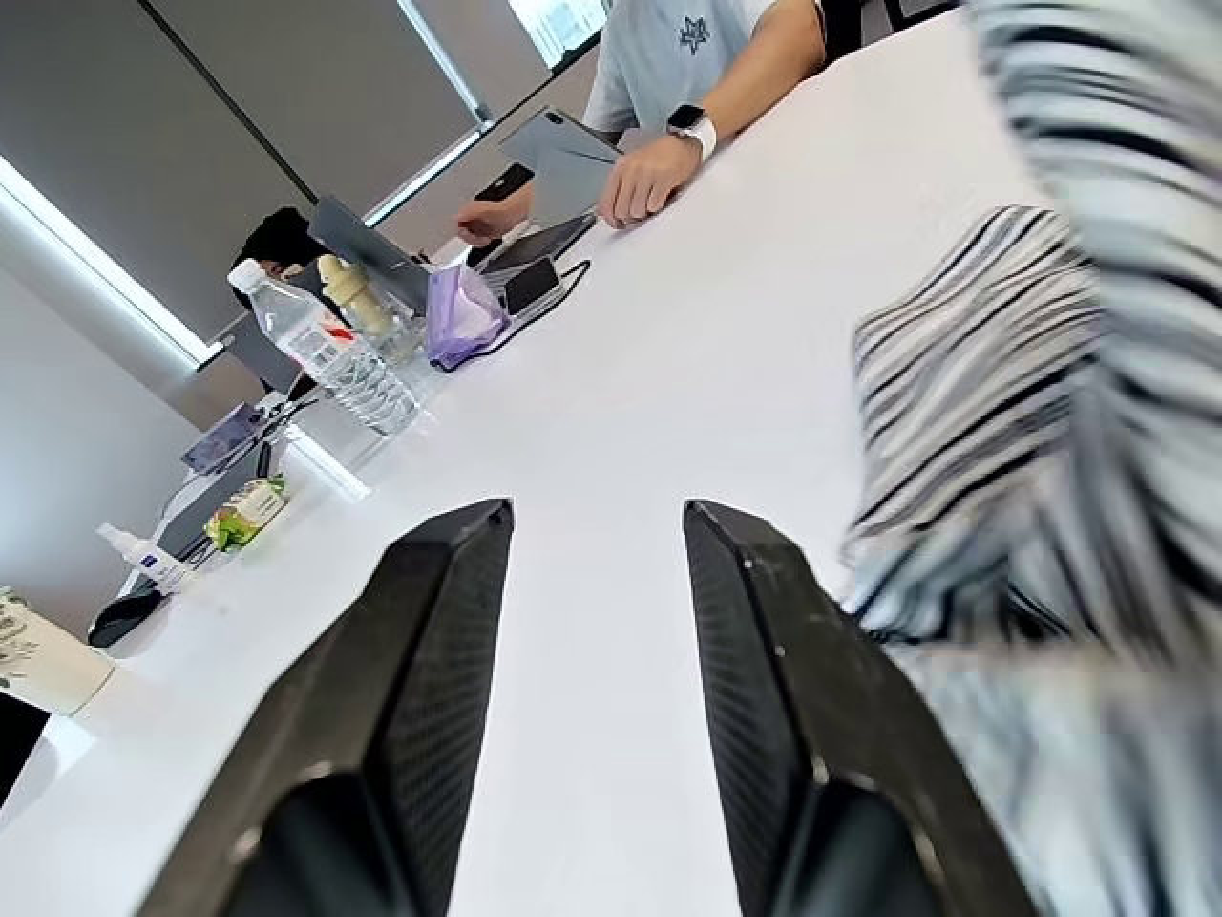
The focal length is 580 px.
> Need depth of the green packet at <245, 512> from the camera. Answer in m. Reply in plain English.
The green packet at <245, 512> appears at a camera distance of 0.698 m.
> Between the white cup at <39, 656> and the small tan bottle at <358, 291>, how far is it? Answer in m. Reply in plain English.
The Euclidean distance from the small tan bottle at <358, 291> to the white cup at <39, 656> measures 0.565 m.
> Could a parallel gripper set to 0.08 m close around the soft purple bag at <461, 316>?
Nope
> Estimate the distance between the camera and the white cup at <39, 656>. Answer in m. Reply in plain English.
Measured from the camera, the white cup at <39, 656> is 0.572 m away.
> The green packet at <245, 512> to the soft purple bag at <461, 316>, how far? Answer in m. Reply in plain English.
The vector from the green packet at <245, 512> to the soft purple bag at <461, 316> has a length of 0.353 m.
